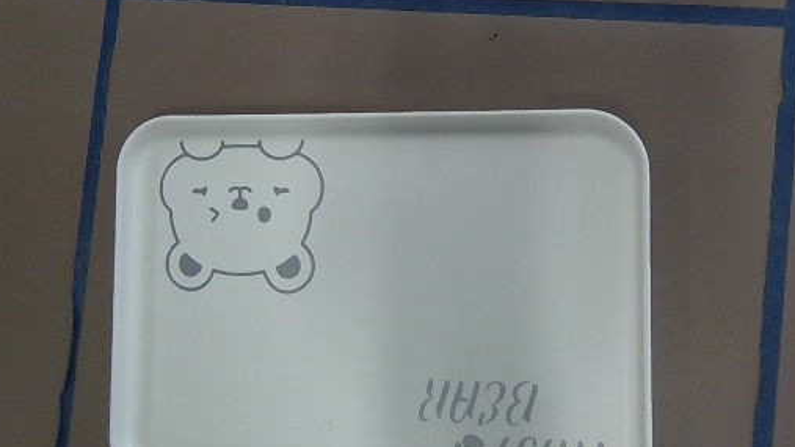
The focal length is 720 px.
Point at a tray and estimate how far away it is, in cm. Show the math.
Location: (383, 312)
Endpoints: (115, 320), (648, 320)
Size in the image = 648 - 115 = 533 px
Real size: about 31.2 cm
Distance = focal length * real size / size in the image = 720 * 31.2 / 533 = 42.1 cm
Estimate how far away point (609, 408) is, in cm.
39.1
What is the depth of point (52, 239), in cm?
45.8
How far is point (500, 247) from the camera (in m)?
0.41
